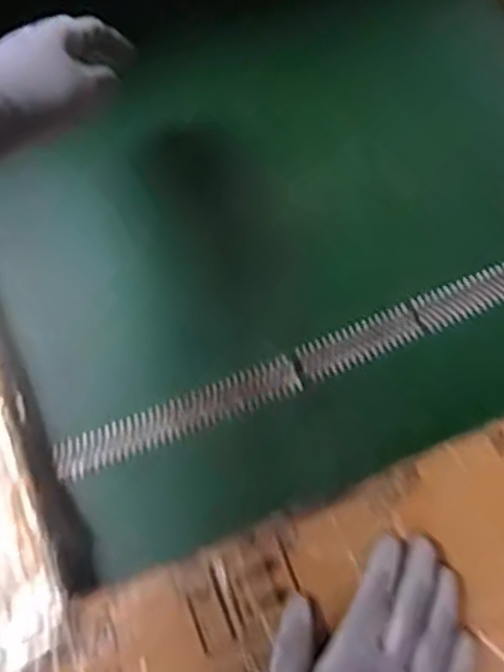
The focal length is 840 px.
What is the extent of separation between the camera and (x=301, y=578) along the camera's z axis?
0.557 meters

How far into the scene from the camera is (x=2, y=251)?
671 mm

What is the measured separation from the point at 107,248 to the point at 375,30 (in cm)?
30.0

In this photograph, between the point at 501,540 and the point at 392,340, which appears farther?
the point at 392,340

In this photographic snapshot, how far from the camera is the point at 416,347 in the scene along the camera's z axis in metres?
0.630

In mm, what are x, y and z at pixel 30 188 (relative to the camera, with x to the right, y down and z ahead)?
(-181, -122, 677)

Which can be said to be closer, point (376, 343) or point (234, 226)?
point (376, 343)

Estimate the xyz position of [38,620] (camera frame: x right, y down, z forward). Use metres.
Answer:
(-0.134, 0.175, 0.556)

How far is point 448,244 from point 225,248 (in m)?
0.184

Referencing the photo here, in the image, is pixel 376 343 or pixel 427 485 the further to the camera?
pixel 376 343

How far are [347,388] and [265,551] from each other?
13.1 centimetres

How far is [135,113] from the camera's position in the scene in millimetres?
697

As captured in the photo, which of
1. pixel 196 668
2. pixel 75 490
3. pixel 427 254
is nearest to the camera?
pixel 196 668

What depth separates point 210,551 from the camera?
1.860 feet

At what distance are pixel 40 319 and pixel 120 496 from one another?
0.530 feet

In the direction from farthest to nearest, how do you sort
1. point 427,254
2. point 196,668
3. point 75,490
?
point 427,254 > point 75,490 > point 196,668

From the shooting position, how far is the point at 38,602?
1.832 feet

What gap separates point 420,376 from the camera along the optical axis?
62.0 cm

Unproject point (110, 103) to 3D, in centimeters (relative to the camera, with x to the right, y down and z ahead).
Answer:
(-11.9, -19.6, 68.8)

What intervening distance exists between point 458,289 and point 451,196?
9.1cm

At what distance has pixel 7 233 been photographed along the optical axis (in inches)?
26.52

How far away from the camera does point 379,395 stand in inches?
24.31

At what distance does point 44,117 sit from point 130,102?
0.258 meters
